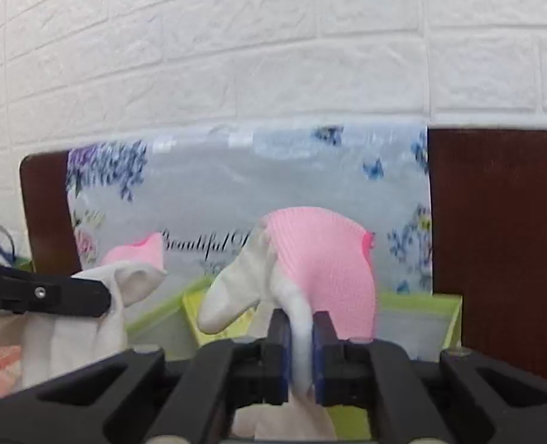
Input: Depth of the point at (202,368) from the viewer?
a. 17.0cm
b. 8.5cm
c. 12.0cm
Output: b.
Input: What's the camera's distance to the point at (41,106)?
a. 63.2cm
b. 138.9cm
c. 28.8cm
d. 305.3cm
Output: a.
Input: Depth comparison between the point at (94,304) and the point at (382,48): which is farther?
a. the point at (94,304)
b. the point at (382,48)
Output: b.
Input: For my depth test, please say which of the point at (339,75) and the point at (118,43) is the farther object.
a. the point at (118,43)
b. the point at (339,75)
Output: a.
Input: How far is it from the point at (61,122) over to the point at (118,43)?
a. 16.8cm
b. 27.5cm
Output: a.
